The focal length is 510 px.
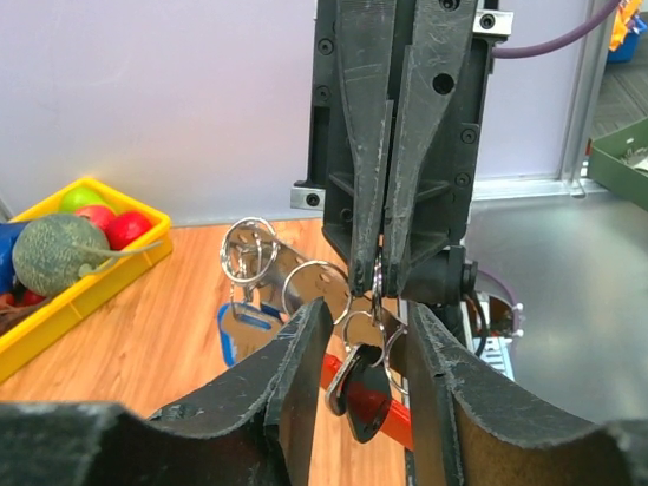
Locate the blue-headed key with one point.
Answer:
(241,327)

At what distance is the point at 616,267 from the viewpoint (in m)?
0.68

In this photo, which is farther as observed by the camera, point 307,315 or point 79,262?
point 79,262

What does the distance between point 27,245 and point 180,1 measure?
0.39 metres

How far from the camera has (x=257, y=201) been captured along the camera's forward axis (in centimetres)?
93.7

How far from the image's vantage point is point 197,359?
0.68 meters

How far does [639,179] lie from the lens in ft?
2.40

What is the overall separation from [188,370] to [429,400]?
621 mm

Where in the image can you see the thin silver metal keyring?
(246, 251)

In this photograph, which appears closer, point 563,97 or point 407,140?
point 407,140

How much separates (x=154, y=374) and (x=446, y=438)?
0.66m

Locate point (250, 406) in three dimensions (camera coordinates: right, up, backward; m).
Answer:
(-0.011, -0.024, -0.076)

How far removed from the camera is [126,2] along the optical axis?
0.72 metres

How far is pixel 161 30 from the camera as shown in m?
0.74

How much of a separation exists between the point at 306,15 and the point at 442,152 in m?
0.59

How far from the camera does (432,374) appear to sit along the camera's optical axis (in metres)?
0.09

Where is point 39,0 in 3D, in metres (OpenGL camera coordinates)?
(-0.385, 0.330, -0.731)

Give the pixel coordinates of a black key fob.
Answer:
[368, 400]

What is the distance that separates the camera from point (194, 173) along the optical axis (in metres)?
0.91

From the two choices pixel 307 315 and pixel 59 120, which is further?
pixel 59 120
